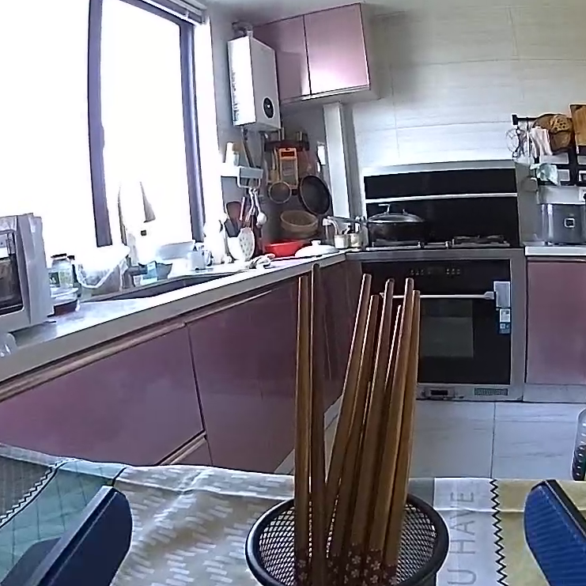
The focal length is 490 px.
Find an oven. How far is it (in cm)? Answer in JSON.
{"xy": [473, 292], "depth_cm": 231.0}
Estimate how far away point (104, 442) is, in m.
0.939
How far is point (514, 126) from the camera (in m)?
2.454
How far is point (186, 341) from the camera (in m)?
1.236
